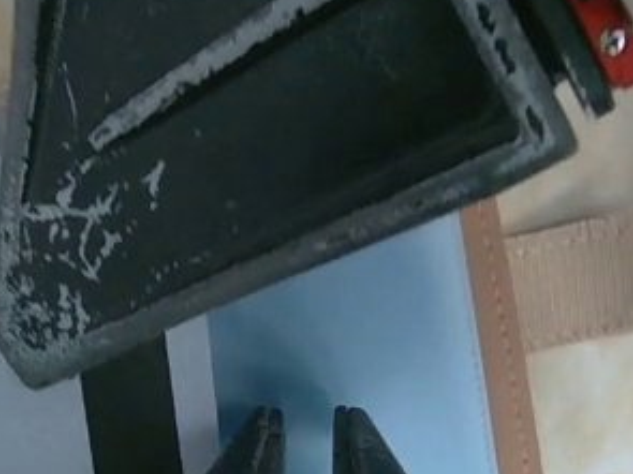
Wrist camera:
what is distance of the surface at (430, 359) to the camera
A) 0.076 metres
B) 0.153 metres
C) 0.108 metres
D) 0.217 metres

B) 0.153 metres

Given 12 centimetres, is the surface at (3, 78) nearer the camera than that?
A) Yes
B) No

B) No

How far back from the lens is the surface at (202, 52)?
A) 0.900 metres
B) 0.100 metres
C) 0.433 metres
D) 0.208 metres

B) 0.100 metres

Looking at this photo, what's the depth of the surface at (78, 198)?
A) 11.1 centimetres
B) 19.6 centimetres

A) 11.1 centimetres

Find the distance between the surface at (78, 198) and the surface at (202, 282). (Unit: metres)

0.019 metres

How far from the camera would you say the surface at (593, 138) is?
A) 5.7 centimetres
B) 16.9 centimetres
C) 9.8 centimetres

B) 16.9 centimetres

